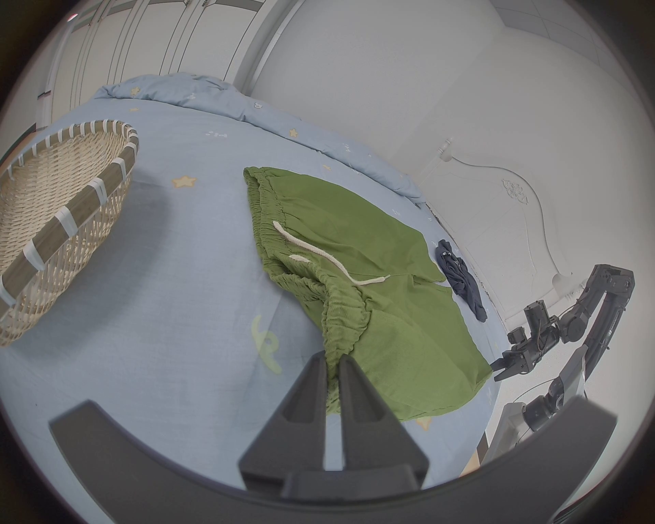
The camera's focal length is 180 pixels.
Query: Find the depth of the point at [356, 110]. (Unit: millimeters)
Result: 1260
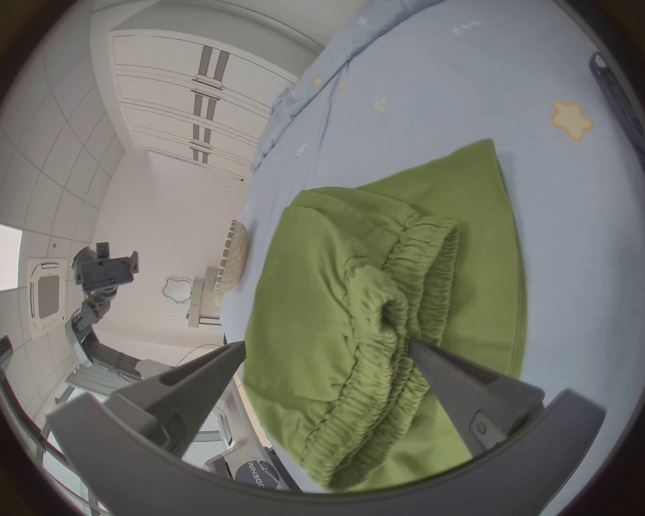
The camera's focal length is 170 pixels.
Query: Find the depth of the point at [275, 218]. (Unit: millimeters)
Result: 370
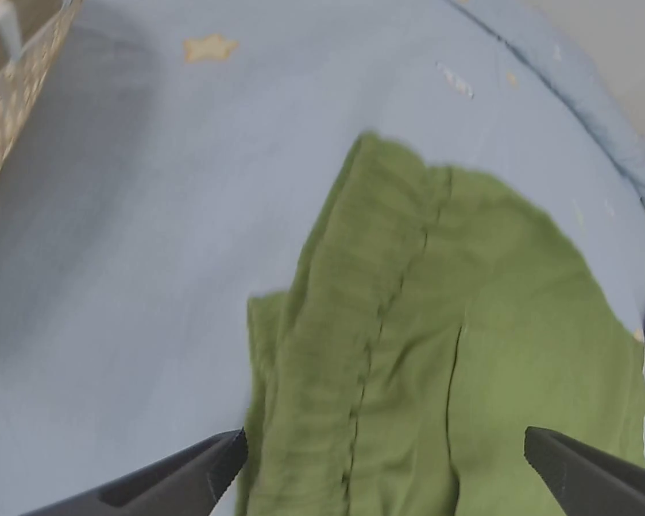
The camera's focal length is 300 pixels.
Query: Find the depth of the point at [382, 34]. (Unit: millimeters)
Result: 237
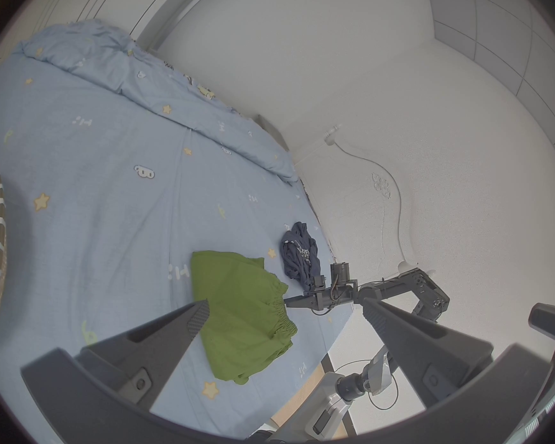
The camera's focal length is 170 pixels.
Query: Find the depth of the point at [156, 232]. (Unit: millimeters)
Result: 290
